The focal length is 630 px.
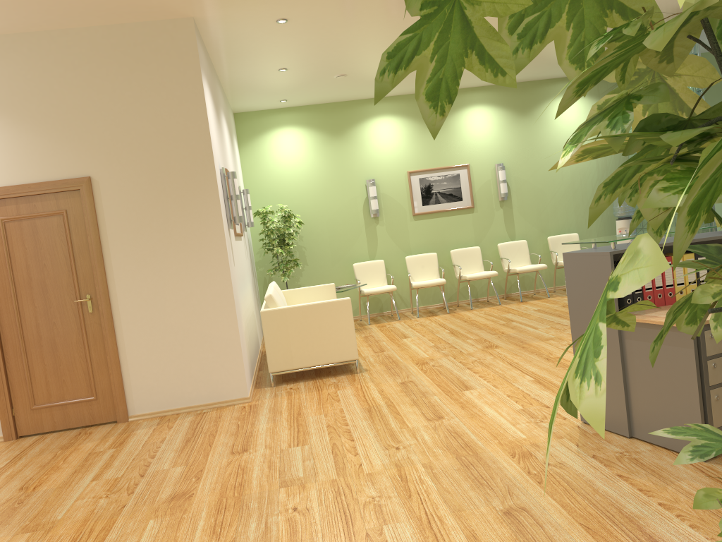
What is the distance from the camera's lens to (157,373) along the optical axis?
5424 mm

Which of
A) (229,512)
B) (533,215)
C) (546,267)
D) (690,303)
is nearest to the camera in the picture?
(690,303)

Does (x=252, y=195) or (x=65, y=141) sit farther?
(x=252, y=195)

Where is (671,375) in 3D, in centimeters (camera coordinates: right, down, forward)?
(161, 54, 325)

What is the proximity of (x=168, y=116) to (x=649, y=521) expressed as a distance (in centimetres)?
459

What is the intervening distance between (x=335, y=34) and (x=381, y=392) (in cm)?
357

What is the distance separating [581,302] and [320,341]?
2859 millimetres

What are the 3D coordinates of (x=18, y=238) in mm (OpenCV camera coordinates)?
(-2869, -269, 5240)

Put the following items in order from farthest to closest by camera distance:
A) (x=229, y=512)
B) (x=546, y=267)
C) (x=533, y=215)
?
1. (x=533, y=215)
2. (x=546, y=267)
3. (x=229, y=512)

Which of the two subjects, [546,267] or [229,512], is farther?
[546,267]

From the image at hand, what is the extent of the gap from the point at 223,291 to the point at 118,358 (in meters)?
1.05

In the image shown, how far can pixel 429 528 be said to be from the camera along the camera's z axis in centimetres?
284

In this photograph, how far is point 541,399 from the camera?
4503 millimetres

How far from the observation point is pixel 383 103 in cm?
963

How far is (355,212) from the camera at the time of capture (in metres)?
9.67

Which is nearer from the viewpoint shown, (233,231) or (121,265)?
(121,265)

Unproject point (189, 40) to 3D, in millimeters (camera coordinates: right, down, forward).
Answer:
(-1459, -1957, 5314)

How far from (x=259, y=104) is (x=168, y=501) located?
6.63m

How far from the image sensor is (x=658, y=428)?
3.39 metres

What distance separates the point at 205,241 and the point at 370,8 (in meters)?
2.57

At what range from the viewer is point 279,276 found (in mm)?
9583

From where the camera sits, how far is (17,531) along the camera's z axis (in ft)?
11.2

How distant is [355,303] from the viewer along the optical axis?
9744 mm
